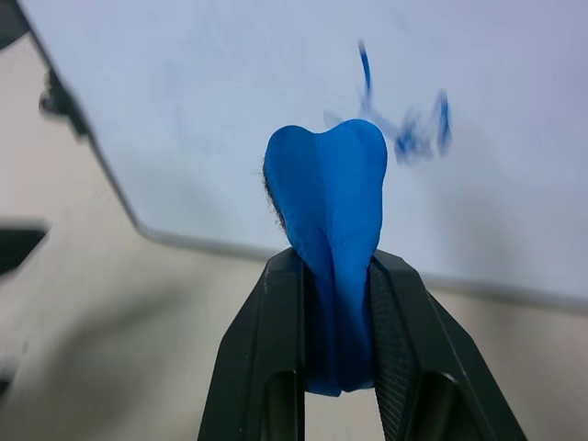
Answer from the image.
Of the surface at x=389, y=98 and the small bright blue eraser at pixel x=328, y=211, the more remote from the camera is the surface at x=389, y=98.
The picture puts the surface at x=157, y=123 at a depth of 7.4 inches.
Of the pair the surface at x=189, y=160 and the surface at x=187, y=216, the one farther out is the surface at x=187, y=216.
In this photo, of the surface at x=323, y=101 and the surface at x=116, y=316, the more distant one is the surface at x=116, y=316.
The estimated depth of the surface at x=183, y=52 from the camera is 6.1 inches.
The real-world distance between the small bright blue eraser at pixel x=328, y=211 and the surface at x=189, y=160 is approximately 5.2 inches.
In the real scene, the surface at x=183, y=52 and the surface at x=389, y=98 are separated by 3.5 inches, point to point.
